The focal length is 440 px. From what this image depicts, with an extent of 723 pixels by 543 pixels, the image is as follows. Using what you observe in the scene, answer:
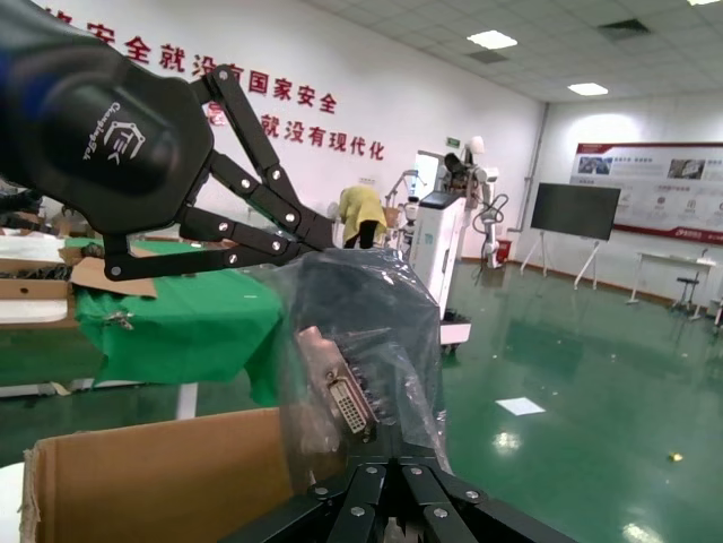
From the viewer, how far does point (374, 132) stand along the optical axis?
7139 millimetres

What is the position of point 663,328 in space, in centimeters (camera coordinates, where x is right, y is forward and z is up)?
(379.2, 554.4, -68.4)

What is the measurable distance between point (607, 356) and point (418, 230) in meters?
2.287

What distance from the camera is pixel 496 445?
222.1 cm

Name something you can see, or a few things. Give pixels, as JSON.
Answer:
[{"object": "graphics card", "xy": [345, 396]}]

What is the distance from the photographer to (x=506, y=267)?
27.703ft

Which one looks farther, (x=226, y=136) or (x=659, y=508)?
(x=226, y=136)

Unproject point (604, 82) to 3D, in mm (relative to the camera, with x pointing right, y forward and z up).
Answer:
(3991, 7257, 3186)

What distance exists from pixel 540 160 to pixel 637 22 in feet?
10.672

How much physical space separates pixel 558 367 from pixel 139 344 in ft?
10.750

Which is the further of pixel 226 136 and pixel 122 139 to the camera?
pixel 226 136

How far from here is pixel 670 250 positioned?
22.610 ft

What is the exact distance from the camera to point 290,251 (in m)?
0.230

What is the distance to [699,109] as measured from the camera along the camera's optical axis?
270.20 inches

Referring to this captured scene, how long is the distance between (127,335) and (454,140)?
762.4 cm

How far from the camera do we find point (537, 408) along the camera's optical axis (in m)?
2.723

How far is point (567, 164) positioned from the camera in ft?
26.884

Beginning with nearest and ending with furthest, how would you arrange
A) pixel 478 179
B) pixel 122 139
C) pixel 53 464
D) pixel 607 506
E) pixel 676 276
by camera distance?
1. pixel 122 139
2. pixel 53 464
3. pixel 607 506
4. pixel 478 179
5. pixel 676 276
